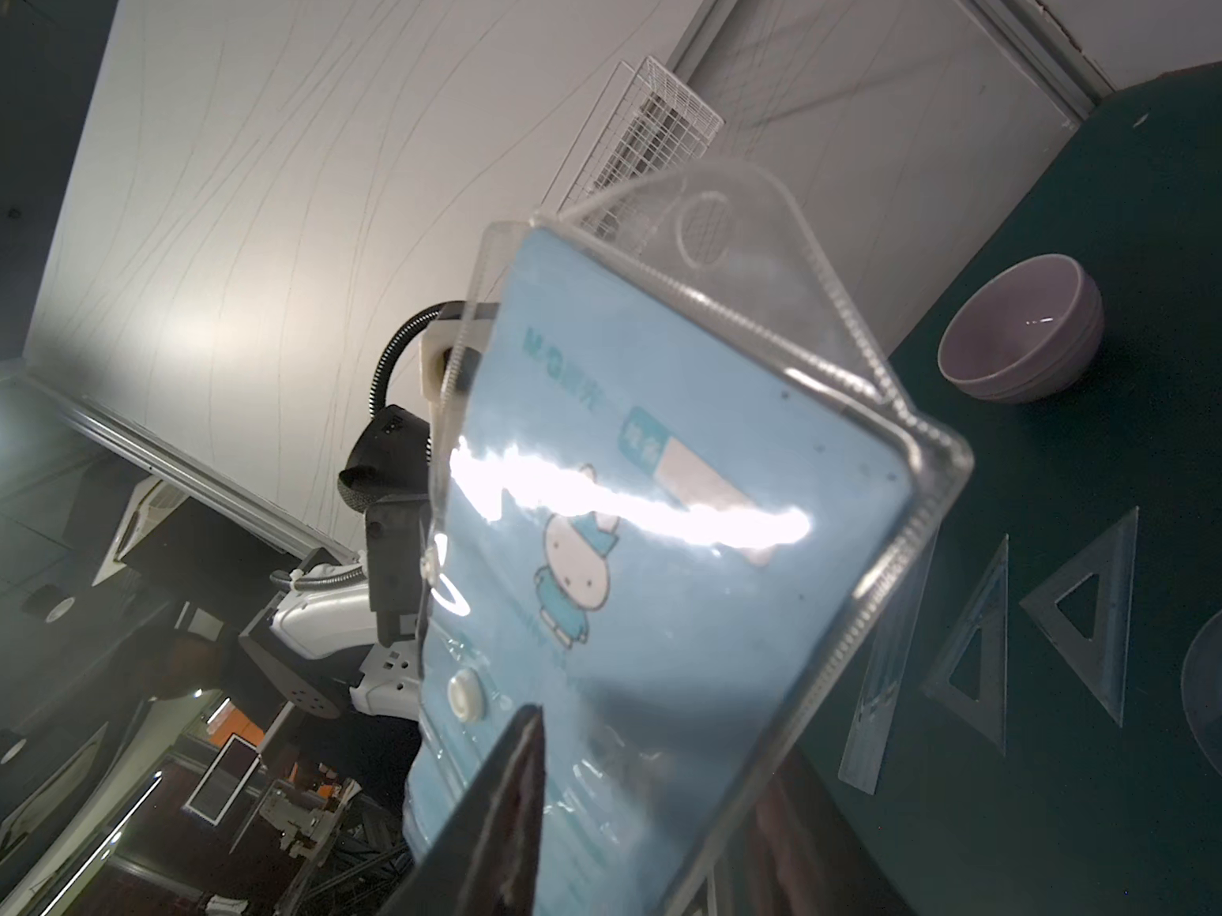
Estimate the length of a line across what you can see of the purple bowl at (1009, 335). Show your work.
True size ≈ 10.1 cm
Opposite edges: (984, 285), (1065, 387)
Size in pixels = √((1065 − 984)² + (387 − 285)²) = 130 px
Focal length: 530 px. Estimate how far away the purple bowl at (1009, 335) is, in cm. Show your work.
Depth = focal length × true size / size in pixels = 530 × 10.1 / 130 = 41.2 cm
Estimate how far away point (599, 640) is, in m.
0.096
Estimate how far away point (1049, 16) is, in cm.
52.6
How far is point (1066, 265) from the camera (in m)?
0.393
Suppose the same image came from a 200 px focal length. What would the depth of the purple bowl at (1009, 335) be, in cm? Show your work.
Depth = focal length × true size / size in pixels = 200 × 10.1 / 130 = 15.5 cm
